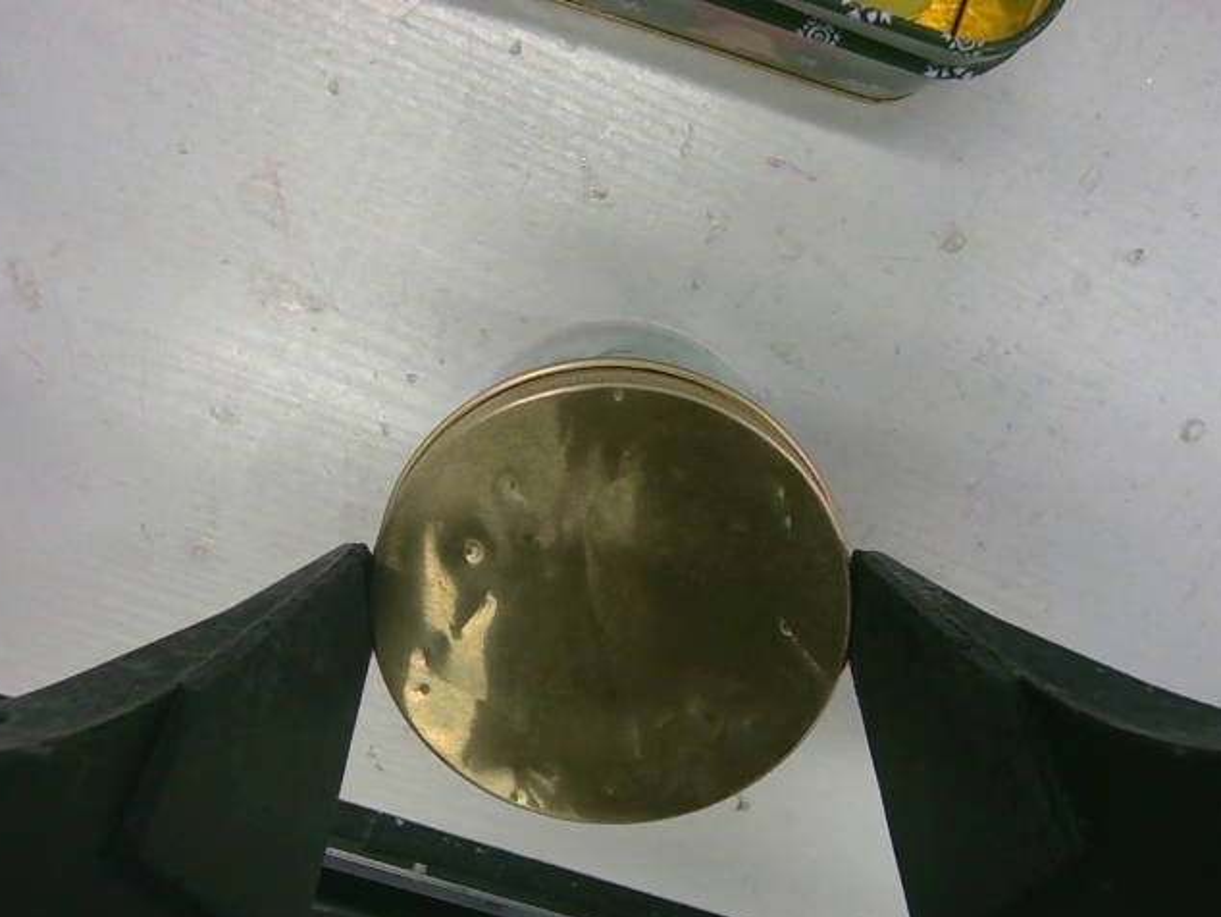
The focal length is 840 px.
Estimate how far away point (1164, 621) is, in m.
0.22
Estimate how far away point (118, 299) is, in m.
0.19
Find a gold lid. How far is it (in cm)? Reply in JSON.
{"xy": [611, 578], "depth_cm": 13.4}
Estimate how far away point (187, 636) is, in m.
0.10
